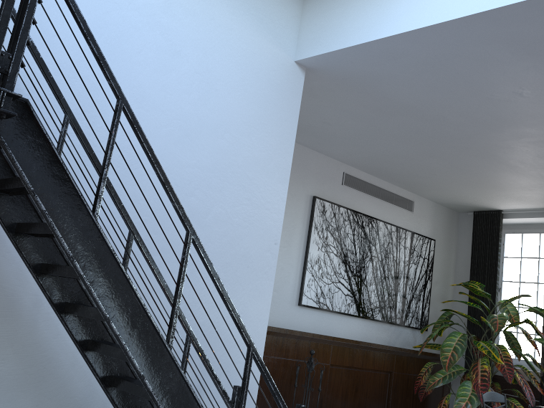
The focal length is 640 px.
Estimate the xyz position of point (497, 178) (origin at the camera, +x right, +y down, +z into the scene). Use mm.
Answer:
(2635, -310, 7589)

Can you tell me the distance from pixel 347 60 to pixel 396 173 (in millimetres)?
3374

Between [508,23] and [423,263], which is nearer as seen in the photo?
[508,23]

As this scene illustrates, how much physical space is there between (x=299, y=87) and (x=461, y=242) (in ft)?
18.0

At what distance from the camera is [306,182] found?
7.50m

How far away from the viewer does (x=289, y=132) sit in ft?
16.5

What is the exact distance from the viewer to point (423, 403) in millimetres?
8935

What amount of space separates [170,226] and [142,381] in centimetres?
134

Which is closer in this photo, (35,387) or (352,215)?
(35,387)

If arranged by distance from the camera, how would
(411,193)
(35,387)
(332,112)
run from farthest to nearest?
(411,193)
(332,112)
(35,387)

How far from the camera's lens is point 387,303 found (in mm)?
8447

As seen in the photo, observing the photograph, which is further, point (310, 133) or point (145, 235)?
point (310, 133)

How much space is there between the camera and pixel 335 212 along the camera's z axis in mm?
7793

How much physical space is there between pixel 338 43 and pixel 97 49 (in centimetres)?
233

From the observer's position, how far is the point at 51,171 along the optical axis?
275 cm

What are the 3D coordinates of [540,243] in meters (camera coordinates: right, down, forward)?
(3.73, 0.54, 9.10)

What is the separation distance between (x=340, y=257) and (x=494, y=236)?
2670 millimetres

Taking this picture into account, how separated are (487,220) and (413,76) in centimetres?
490

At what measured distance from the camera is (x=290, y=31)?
5.05 metres

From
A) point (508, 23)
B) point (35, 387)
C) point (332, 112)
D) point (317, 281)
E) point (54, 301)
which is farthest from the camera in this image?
point (317, 281)

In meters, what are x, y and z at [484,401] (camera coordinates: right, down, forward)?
(2.13, 1.97, 6.69)

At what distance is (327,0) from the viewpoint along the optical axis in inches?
195

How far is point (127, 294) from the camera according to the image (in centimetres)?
301
